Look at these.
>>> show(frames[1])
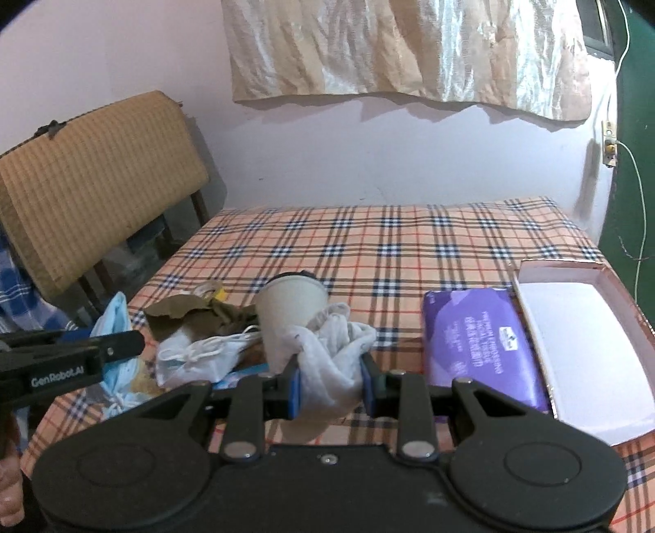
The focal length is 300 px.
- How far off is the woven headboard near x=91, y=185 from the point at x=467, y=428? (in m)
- 1.015 m
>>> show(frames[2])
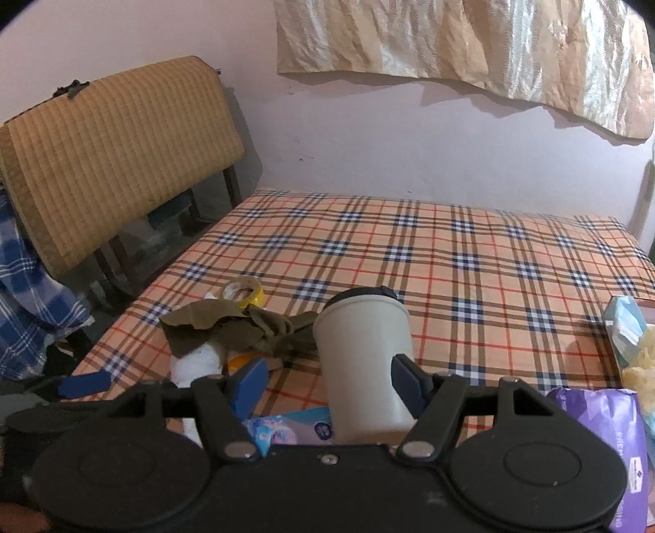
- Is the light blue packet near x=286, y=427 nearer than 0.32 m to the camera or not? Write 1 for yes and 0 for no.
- 1
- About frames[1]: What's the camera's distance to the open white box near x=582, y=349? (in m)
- 0.278 m
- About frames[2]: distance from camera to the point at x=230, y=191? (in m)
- 1.148 m
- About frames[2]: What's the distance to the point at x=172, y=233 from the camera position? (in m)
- 1.495 m
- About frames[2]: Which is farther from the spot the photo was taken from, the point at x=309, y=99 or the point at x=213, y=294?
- the point at x=309, y=99
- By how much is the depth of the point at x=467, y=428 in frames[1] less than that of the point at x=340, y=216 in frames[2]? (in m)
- 0.479 m
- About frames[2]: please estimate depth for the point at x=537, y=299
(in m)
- 0.337 m
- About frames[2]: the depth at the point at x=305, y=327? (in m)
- 0.311 m
